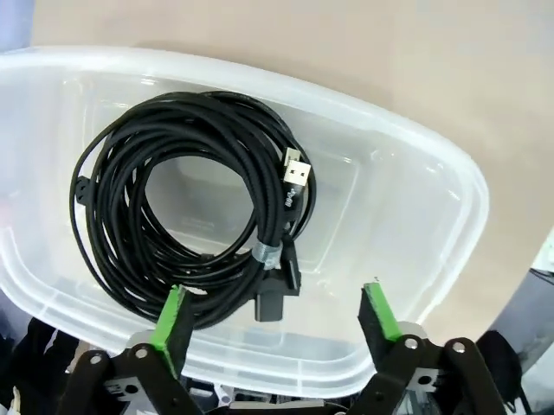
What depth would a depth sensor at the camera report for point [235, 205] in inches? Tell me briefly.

Maybe 10.4 inches.

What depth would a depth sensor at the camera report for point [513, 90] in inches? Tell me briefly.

Maybe 8.2 inches.

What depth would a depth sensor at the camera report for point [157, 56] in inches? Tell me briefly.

Maybe 4.7 inches.

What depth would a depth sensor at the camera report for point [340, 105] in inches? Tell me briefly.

Maybe 5.0 inches.

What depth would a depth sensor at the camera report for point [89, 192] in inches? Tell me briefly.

Maybe 8.1 inches.

